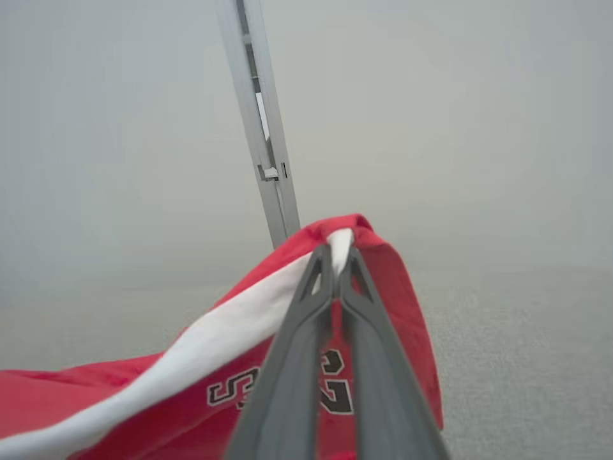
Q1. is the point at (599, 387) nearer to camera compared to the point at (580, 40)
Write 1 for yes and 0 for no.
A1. 1

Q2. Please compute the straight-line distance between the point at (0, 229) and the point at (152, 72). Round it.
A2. ~65 cm

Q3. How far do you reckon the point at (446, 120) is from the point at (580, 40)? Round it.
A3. ~26 cm

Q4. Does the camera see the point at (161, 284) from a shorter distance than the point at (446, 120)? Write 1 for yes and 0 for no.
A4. 0

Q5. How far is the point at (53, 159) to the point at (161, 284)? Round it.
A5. ~39 cm

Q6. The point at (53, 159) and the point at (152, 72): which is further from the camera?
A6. the point at (53, 159)

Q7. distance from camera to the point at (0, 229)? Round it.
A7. ~88 cm

